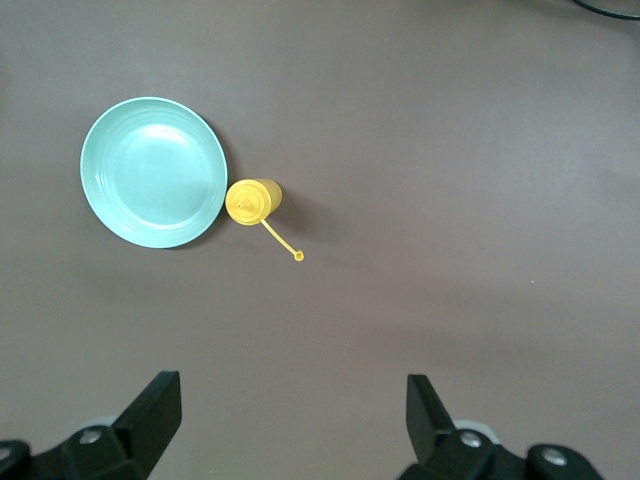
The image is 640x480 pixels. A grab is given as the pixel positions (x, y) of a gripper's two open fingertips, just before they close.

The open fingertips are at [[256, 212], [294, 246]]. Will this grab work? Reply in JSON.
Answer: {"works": false, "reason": "too_narrow"}

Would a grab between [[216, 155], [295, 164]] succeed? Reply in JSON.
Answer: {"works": false, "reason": "misses"}

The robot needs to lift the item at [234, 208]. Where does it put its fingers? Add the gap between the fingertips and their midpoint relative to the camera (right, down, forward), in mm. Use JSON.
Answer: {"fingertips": [[220, 220], [277, 185]], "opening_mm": 71, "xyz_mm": [-77, -41, 408]}

